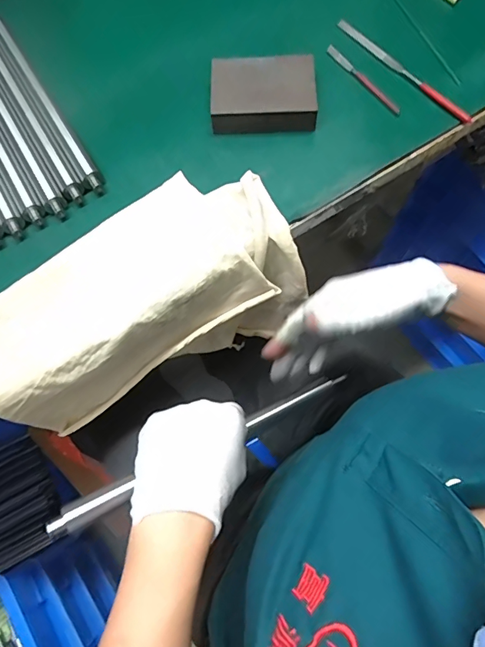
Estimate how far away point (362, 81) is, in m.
0.436
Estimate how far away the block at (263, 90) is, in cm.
42.3
